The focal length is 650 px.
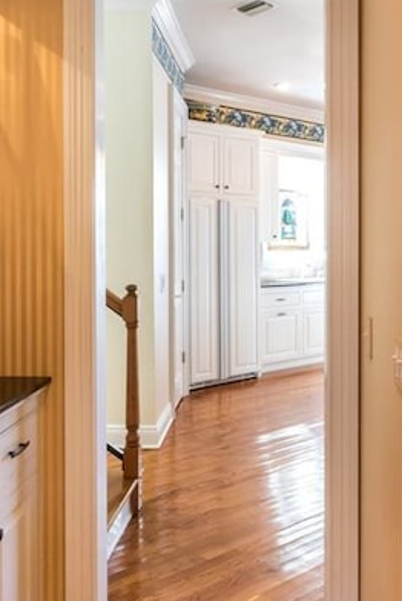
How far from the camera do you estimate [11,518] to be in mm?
2024

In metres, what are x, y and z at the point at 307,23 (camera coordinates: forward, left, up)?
(4.20, -0.73, 1.91)

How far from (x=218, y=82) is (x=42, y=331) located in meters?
4.27

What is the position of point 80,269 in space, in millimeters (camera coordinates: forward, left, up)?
(2144, 385, 115)

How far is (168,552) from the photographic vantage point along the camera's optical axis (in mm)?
2970

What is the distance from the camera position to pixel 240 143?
6263 mm

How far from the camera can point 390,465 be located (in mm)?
1542

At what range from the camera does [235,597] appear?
2591 mm

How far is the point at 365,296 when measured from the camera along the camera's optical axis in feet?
6.36

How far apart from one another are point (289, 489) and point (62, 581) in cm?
164

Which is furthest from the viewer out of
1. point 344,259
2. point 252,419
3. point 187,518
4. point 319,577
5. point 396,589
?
point 252,419

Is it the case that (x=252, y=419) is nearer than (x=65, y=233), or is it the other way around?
(x=65, y=233)

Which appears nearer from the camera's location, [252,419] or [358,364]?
[358,364]

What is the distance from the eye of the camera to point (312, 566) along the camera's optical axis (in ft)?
9.15

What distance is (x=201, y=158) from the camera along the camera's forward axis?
231 inches

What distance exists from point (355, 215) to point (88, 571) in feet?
4.74

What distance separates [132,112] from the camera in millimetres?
4099

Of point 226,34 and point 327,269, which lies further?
point 226,34

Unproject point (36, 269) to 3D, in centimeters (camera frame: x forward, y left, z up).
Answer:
(218, 53, 12)

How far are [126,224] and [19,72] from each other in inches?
82.7

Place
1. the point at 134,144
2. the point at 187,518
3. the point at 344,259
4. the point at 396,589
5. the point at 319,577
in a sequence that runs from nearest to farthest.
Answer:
the point at 396,589, the point at 344,259, the point at 319,577, the point at 187,518, the point at 134,144

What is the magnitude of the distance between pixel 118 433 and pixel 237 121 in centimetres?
334

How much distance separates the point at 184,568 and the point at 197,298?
3.30 m
